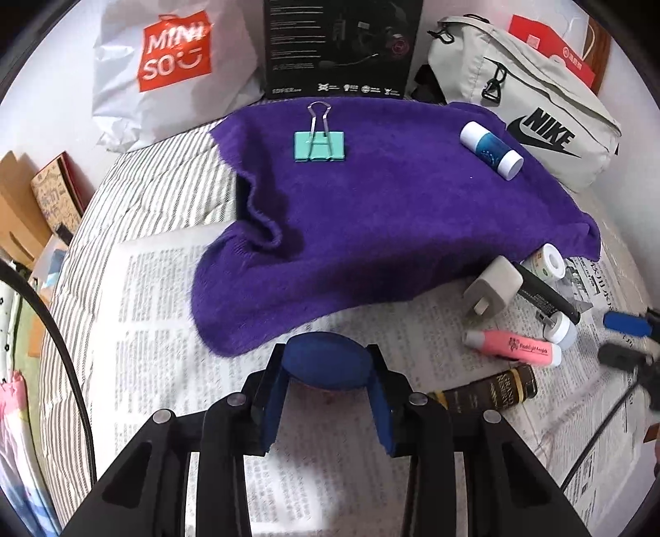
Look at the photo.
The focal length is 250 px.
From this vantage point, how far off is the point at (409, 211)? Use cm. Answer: Approx. 17.3 centimeters.
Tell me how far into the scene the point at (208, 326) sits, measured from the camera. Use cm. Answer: Approx. 11.2 centimeters.
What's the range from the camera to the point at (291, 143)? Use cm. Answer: Approx. 20.9 centimeters.
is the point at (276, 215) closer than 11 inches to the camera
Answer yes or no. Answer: Yes.
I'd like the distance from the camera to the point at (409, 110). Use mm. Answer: Approx. 228 millimeters.
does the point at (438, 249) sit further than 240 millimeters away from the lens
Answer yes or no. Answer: No.
